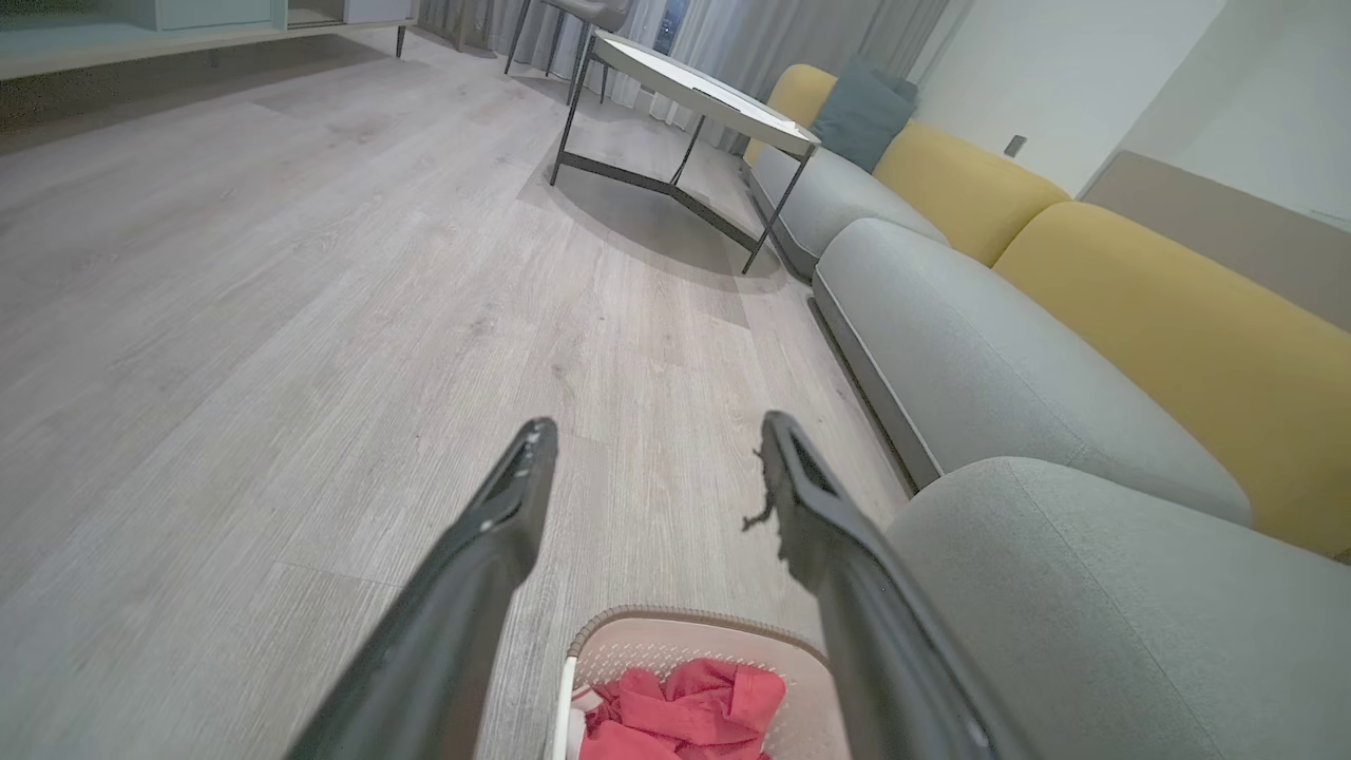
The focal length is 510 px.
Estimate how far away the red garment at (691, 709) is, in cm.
49.6
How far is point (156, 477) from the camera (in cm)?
54.4
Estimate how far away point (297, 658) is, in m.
0.470
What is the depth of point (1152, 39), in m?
2.011
